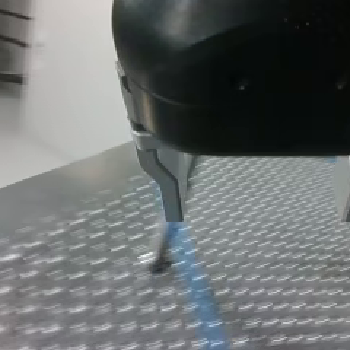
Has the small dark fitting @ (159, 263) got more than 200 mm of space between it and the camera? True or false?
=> True.
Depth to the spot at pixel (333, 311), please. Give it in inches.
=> Maybe 12.7 in.
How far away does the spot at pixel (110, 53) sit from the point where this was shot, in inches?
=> The camera is 57.5 in from the spot at pixel (110, 53).
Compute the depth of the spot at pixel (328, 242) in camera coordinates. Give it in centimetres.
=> Estimated at 40.2 cm.
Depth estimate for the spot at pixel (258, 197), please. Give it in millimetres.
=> Maybe 443 mm.
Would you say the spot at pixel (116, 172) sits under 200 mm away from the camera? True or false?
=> False.
